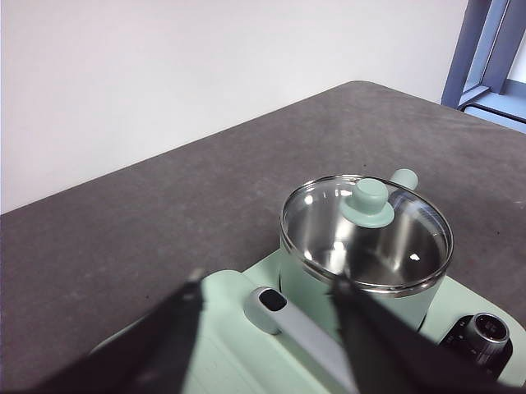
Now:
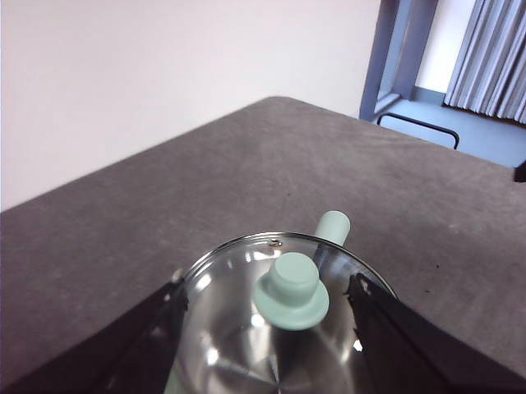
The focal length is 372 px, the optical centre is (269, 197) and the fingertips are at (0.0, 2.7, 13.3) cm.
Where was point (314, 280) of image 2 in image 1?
[385, 196]
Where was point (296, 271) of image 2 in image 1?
[372, 188]
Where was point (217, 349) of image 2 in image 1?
[311, 255]
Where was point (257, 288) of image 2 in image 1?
[343, 204]
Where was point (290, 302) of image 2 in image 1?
[366, 210]
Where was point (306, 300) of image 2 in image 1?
[377, 210]
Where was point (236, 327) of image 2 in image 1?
[323, 246]
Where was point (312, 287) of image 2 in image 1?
[383, 201]
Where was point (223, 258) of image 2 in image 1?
[321, 188]
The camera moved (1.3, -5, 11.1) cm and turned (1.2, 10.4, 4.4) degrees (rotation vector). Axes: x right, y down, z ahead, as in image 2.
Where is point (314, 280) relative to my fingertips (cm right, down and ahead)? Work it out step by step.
Same point in image 1: (385, 196)
Lens distortion: small
With the camera's turn undone = (385, 196) rotated by (-1.2, -10.4, -4.4) degrees = (314, 198)
Disparity in y = 198 - 280 = -82 px
Pixels from centre = 198 - 197 = 1 px
Depth = (focal length * move down - pixels from centre * move ahead) / disparity = (372 * (-5) - 1 * 11.1) / (-82) = (-1860 - 11.1) / (-82) = -1871.1 / (-82) = 22.8 cm
Right of the camera = (x - centre x) * depth / focal length = (314 - 269) * 22.8 / 372 = 2.8 cm
Down from the camera = (y - centre y) * depth / focal length = (280 - 197) * 22.8 / 372 = 5.1 cm
From the fingertips = (right, down, depth) - fingertips = (2.8, 5.1, 22.8) - (0.0, 2.7, 13.3) = (2.8, 2.4, 9.5) cm
Between the fingers? no
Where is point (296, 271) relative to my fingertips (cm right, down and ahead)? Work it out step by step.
Same point in image 1: (372, 188)
Lens distortion: small
With the camera's turn undone = (372, 188) rotated by (-1.2, -10.4, -4.4) degrees = (301, 191)
Disparity in y = 191 - 271 = -80 px
Pixels from centre = 191 - 197 = -6 px
Depth = (focal length * move down - pixels from centre * move ahead) / disparity = (372 * (-5) - (-6) * 11.1) / (-80) = (-1860 - (-66.6)) / (-80) = -1793.4 / (-80) = 22.4 cm
Right of the camera = (x - centre x) * depth / focal length = (296 - 269) * 22.4 / 372 = 1.6 cm
Down from the camera = (y - centre y) * depth / focal length = (271 - 197) * 22.4 / 372 = 4.5 cm
From the fingertips = (right, down, depth) - fingertips = (1.6, 4.5, 22.4) - (0.0, 2.7, 13.3) = (1.6, 1.8, 9.1) cm
Between the fingers? no
